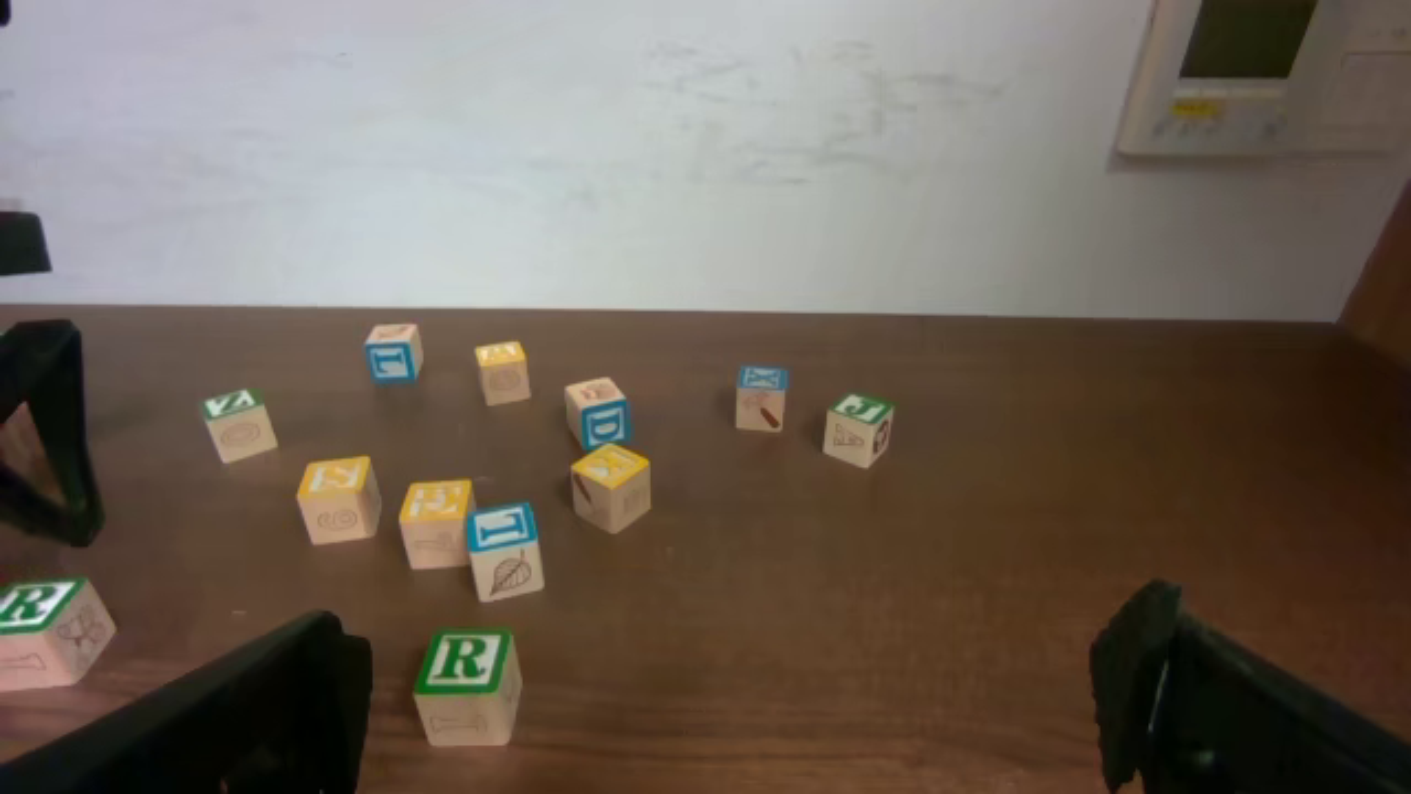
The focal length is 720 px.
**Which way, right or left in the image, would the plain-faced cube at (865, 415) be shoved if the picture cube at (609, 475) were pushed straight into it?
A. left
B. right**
B.

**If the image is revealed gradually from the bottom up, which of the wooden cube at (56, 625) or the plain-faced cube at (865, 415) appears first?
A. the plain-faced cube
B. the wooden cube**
B.

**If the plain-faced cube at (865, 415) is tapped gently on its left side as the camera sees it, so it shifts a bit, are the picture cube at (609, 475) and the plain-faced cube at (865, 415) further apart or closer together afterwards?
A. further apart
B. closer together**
A.

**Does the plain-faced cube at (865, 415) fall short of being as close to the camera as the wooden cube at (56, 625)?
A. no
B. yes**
B.

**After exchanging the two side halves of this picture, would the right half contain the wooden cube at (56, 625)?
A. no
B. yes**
B.

